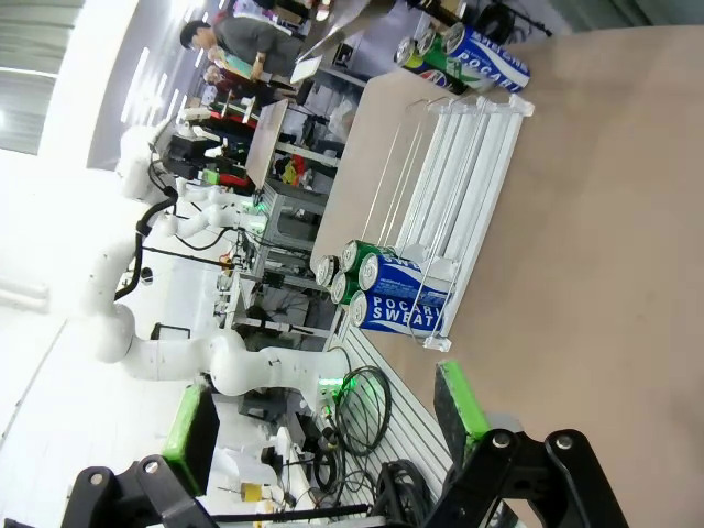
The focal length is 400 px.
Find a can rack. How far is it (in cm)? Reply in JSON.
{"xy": [473, 131], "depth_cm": 59.8}
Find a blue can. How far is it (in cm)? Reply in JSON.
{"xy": [465, 44], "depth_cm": 45.2}
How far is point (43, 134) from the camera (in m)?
3.384
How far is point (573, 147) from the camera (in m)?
0.422
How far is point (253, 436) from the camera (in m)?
3.606
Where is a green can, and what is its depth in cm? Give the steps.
Pixel: (345, 285)
Endpoints: (337, 303), (351, 275)
Size in pixels = √((351 - 337)² + (303 - 275)²) = 31 px
True size ≈ 4.7 cm
Distance from the camera = focal length · true size / size in pixels = 400 · 4.7 / 31 = 60.6 cm
